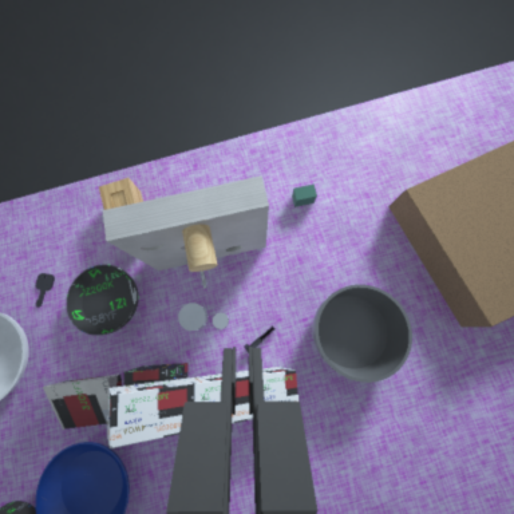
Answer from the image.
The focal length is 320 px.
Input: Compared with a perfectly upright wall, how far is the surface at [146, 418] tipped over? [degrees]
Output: 62°.
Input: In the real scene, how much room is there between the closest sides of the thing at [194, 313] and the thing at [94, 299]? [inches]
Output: 2 inches.
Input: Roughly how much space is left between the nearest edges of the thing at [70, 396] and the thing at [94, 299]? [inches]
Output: 2 inches.
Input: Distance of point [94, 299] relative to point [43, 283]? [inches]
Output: 3 inches.
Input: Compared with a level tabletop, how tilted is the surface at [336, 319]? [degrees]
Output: 0°.
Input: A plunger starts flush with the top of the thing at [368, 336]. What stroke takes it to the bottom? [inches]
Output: 2 inches.
